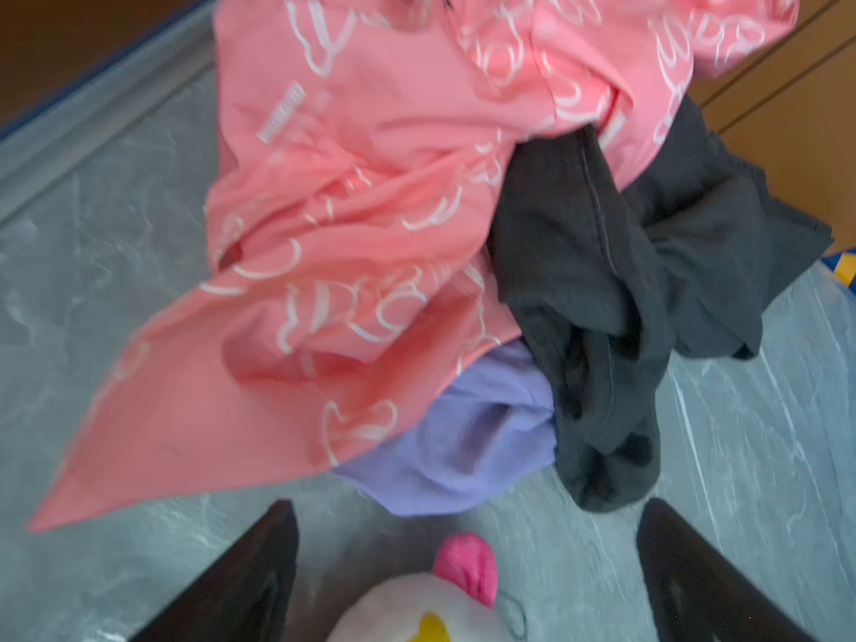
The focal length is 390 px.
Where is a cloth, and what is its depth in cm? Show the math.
Position in the image: (465, 440)
Edge pixels: (387, 509), (549, 385)
Size in pixels = sqrt((549 - 387)**2 + (509 - 385)**2) = 204 px
Real size ~ 10.6 cm
Distance from the camera = focal length * real size / size in pixels = 390 * 10.6 / 204 = 20.3 cm
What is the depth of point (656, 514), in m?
0.087
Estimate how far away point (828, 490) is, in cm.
37.1
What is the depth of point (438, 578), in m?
0.199
